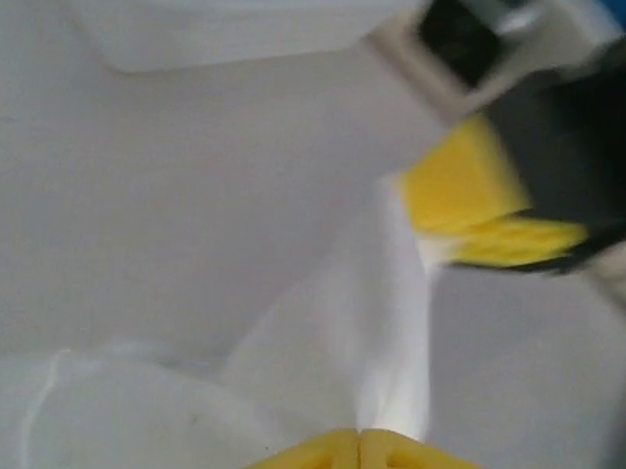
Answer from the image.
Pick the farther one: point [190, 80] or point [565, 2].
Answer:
point [190, 80]
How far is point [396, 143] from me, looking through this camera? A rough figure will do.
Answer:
596 mm
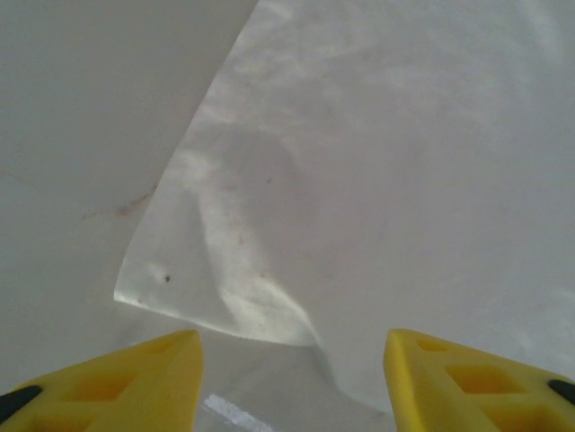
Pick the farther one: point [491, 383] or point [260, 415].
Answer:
point [260, 415]
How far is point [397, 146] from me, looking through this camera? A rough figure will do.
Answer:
199 mm
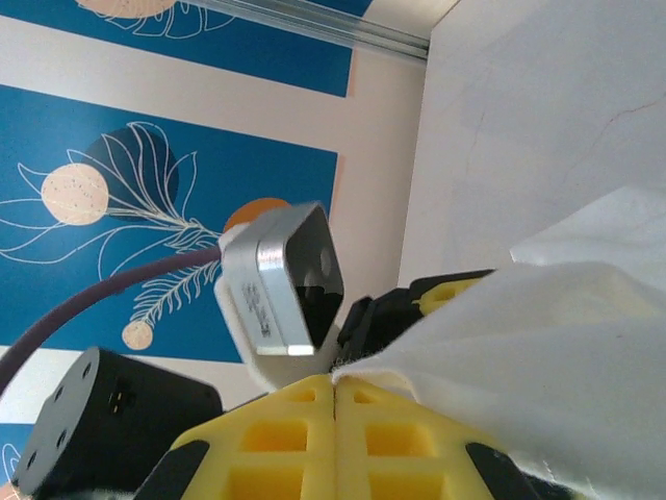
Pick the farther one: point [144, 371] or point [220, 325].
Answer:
point [220, 325]
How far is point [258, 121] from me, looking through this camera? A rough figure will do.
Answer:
742 mm
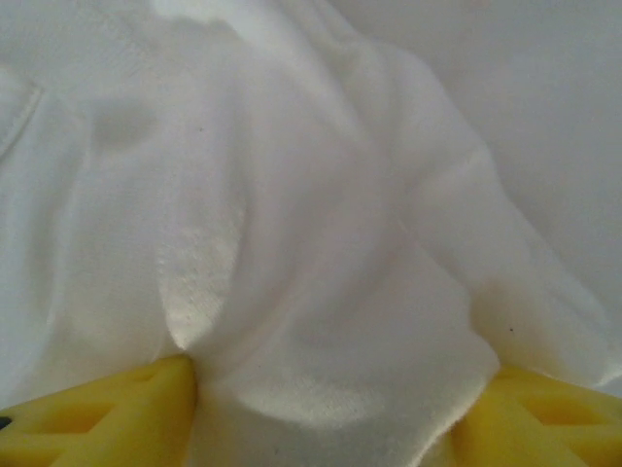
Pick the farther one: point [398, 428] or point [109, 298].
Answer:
point [109, 298]
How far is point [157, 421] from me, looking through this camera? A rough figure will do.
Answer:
73 mm
